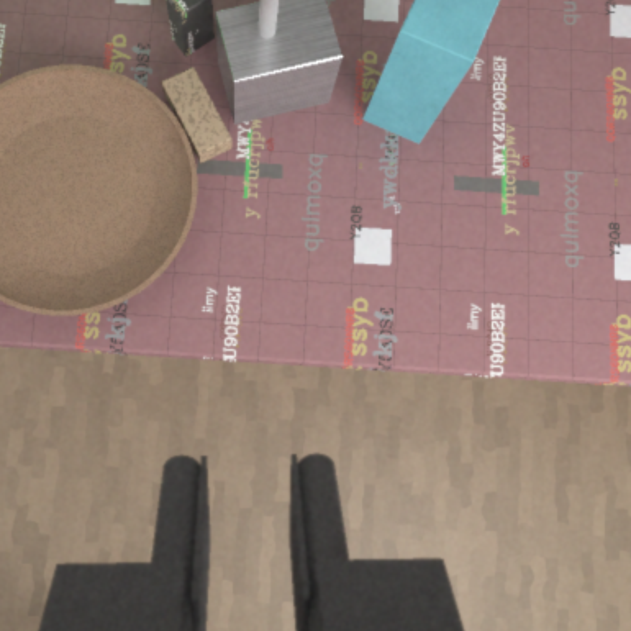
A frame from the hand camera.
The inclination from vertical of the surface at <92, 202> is 90 deg.
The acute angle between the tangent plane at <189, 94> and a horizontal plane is 0 deg.
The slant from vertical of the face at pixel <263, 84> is 0 deg.
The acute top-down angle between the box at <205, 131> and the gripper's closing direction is 64 deg.
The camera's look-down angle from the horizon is 80 deg.
